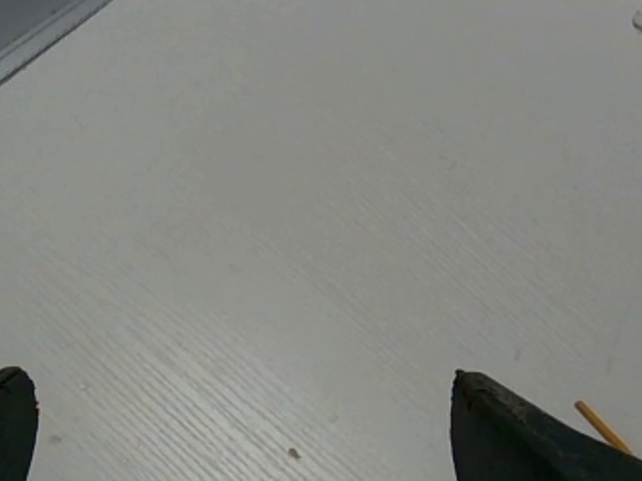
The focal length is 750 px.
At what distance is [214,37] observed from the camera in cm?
46.7

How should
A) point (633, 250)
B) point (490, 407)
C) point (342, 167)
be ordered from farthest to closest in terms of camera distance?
point (633, 250), point (342, 167), point (490, 407)

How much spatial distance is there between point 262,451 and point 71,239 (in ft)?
0.490

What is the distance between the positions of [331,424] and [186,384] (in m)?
0.081

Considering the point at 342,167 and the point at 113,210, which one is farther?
the point at 342,167

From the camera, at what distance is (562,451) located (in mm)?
100

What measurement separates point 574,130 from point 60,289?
0.358 meters

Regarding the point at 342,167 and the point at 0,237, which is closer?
the point at 0,237

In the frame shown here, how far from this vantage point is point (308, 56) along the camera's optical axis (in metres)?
0.484

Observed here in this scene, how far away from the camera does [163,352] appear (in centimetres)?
38.1

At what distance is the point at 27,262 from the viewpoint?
0.377 m

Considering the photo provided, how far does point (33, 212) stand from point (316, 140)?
17.2 centimetres

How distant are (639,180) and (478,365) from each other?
0.642 feet

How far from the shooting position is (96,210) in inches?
15.71

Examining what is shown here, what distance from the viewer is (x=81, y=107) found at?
419mm

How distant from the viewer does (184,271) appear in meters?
0.402

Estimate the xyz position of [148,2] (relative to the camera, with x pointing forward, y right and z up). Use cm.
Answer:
(46.1, -10.5, 14.4)

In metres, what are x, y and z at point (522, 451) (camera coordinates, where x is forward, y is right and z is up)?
(0.106, 0.028, -0.030)

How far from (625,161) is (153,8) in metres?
0.333

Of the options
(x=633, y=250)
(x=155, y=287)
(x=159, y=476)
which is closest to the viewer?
(x=159, y=476)

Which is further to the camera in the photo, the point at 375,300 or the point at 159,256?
the point at 375,300

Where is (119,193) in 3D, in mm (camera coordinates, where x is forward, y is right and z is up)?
(407, -111, 25)

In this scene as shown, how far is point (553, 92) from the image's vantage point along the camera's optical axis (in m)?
0.540
